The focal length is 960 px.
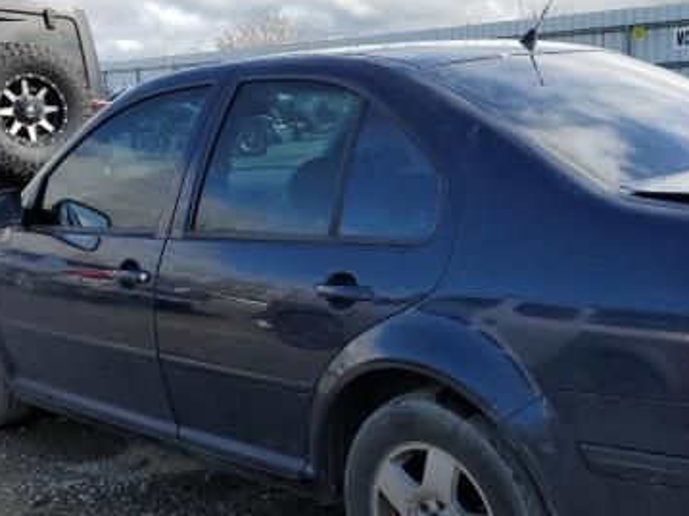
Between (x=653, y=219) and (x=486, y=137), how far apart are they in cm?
53

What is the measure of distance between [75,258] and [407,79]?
1.53 metres

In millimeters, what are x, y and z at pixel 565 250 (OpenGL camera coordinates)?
(509, 19, -2185)

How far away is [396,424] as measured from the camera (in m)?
2.51

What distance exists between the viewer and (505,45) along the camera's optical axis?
3151 millimetres

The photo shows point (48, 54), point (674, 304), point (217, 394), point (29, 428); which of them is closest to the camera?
point (674, 304)

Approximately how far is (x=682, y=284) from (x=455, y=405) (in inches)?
27.2

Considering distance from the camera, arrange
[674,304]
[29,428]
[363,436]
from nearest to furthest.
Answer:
1. [674,304]
2. [363,436]
3. [29,428]

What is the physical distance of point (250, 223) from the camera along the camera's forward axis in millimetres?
2995

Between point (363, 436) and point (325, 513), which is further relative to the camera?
point (325, 513)

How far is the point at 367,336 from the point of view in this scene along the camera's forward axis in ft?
8.31

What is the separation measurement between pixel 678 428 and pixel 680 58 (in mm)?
22039

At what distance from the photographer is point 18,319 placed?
400 cm

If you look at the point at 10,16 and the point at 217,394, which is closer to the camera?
the point at 217,394

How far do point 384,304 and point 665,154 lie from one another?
33.7 inches

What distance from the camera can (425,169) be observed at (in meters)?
2.55

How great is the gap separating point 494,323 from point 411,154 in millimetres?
572

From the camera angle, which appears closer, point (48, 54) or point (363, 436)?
point (363, 436)

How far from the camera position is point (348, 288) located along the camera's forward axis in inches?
102

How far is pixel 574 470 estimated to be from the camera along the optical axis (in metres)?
2.17

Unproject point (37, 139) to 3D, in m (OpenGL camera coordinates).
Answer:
(-2.19, 0.85, -7.26)

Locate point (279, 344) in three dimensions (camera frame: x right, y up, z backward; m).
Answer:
(-0.19, -0.25, -2.80)

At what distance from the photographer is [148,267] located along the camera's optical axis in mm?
3254
